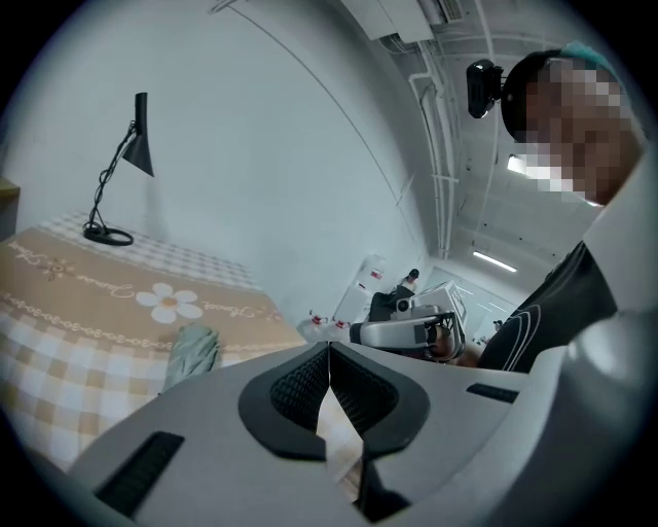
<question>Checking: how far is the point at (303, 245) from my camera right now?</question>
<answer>About 1.17 meters.</answer>
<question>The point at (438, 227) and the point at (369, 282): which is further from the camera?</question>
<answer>The point at (438, 227).</answer>
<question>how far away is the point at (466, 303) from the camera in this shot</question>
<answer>About 3.16 meters.</answer>
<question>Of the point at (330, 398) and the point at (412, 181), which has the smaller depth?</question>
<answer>The point at (330, 398).</answer>
